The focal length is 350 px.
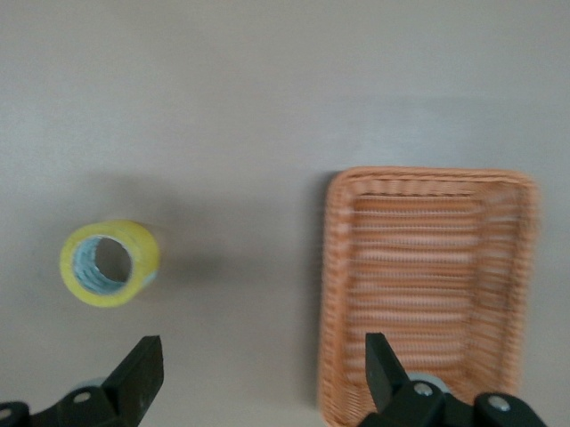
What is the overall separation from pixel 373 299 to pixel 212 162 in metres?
0.282

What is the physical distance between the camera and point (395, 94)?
1.439 feet

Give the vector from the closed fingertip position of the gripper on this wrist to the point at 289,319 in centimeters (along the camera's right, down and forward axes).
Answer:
(1.3, 8.2, 30.1)

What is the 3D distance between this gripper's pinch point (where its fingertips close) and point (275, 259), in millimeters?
295

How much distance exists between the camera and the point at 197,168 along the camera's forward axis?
0.449 metres

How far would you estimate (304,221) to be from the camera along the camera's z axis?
45.3cm

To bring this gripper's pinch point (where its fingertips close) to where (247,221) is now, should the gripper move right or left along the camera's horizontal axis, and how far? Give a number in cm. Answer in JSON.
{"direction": "left", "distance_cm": 4.2}

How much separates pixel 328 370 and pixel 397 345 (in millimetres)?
117

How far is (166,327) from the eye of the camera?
46.9 cm

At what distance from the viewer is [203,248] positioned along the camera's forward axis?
18.07 inches

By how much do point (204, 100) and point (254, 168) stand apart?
10.8cm

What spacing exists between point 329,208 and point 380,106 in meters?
0.154

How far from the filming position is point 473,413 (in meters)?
0.098

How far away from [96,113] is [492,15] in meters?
0.516

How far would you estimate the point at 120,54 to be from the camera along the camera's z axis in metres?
0.433

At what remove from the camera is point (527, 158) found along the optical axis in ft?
1.465

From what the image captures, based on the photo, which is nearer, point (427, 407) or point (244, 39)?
point (427, 407)

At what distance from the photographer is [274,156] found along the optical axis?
0.447 meters

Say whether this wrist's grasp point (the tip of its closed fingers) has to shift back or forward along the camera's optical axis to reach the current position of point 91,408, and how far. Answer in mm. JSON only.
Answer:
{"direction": "back", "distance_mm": 67}

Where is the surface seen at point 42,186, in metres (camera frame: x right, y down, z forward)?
(-0.321, -0.037, 0.447)

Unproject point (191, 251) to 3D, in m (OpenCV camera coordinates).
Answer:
(-0.127, 0.049, 0.460)

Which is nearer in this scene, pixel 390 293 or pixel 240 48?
pixel 240 48

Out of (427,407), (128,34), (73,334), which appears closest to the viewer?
(427,407)

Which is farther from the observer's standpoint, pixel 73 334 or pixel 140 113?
pixel 73 334

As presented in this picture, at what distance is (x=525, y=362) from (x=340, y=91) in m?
0.451

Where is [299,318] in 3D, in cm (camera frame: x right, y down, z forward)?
(1.7, 14.0, 46.5)

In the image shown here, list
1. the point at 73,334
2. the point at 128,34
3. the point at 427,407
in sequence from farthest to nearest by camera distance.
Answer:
the point at 73,334 → the point at 128,34 → the point at 427,407
